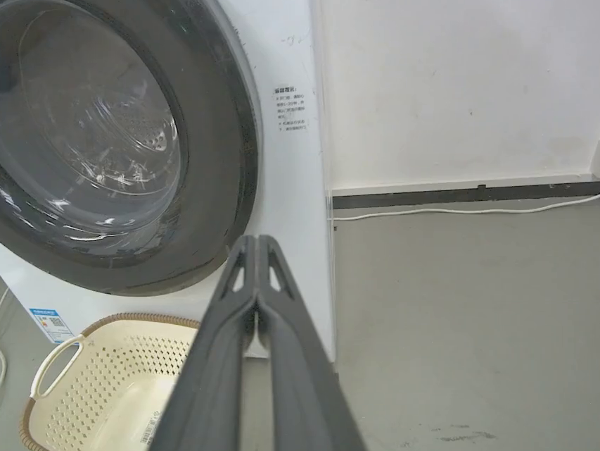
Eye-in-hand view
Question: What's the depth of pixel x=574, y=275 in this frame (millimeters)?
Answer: 773 mm

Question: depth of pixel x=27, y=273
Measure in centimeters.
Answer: 55.6 cm

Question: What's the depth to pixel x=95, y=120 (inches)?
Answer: 16.8 in

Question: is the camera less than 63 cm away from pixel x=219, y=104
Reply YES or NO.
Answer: YES

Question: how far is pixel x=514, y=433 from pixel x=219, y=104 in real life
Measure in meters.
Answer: 0.613 m

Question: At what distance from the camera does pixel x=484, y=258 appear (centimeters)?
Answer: 84.0 cm

